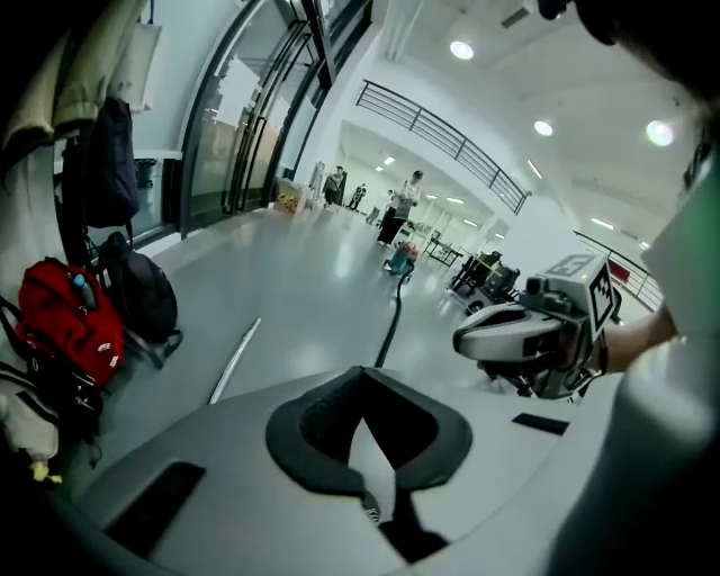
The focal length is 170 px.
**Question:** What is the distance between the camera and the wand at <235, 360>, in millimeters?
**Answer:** The wand at <235, 360> sits 587 mm from the camera.

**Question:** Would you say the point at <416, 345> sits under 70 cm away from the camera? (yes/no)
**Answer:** No

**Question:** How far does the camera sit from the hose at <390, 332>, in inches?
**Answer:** The distance between the lens and the hose at <390, 332> is 48.3 in.

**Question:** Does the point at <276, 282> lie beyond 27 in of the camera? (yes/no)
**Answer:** Yes

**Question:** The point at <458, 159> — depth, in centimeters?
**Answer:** The estimated depth of the point at <458, 159> from the camera is 379.1 cm.

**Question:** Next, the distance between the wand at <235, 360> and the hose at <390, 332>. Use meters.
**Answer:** The direct distance between the wand at <235, 360> and the hose at <390, 332> works out to 0.989 m.

